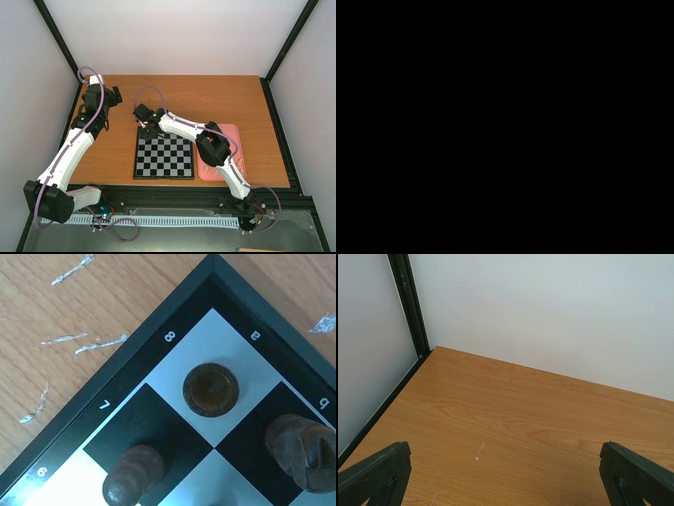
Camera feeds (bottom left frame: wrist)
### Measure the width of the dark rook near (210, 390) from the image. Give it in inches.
approximately 0.5 inches

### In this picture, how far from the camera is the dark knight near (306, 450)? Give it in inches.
approximately 3.1 inches

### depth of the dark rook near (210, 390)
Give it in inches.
approximately 3.3 inches

